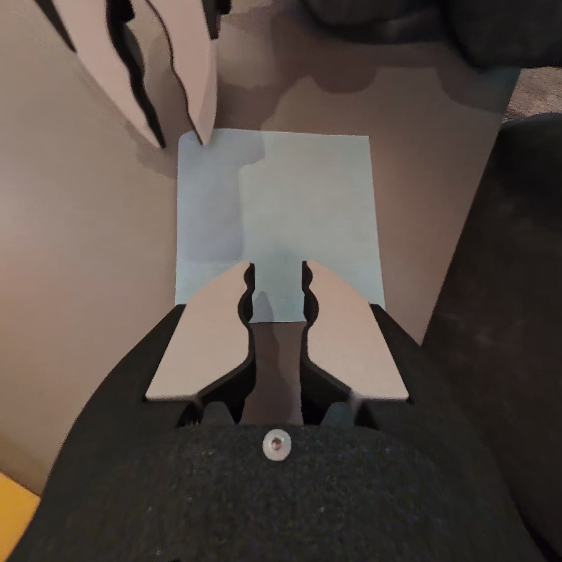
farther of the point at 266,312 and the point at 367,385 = the point at 266,312
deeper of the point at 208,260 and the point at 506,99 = the point at 506,99
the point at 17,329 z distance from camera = 0.161 metres
